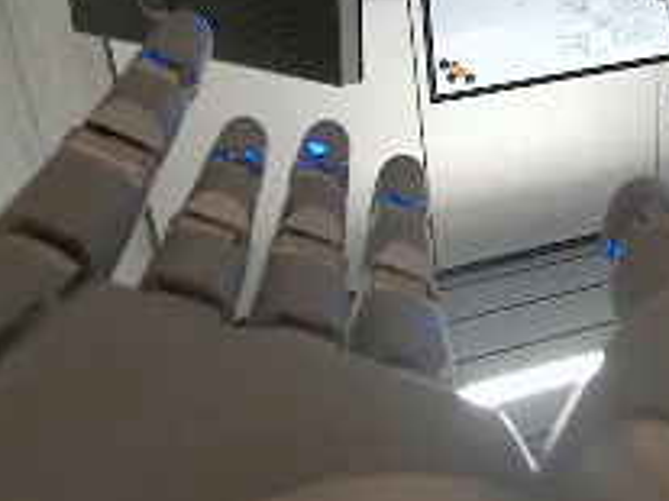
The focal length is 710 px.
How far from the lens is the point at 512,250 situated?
98.85 inches

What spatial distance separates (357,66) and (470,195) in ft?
5.788

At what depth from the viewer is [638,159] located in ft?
7.798

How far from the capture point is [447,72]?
2041mm

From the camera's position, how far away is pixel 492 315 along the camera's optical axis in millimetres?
2372

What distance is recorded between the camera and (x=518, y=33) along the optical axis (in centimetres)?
200.5

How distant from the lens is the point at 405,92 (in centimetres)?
228.7

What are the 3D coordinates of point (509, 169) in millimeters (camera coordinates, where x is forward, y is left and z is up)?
(2360, -603, 257)

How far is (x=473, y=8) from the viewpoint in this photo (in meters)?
1.960

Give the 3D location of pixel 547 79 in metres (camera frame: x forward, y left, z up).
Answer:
(2.080, -0.659, 0.486)

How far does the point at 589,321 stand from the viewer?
223.7cm

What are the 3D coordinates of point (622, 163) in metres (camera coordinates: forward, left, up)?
(2.378, -1.017, 0.283)

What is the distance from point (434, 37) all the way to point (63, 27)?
3.121 ft

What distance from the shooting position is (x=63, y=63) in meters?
1.704
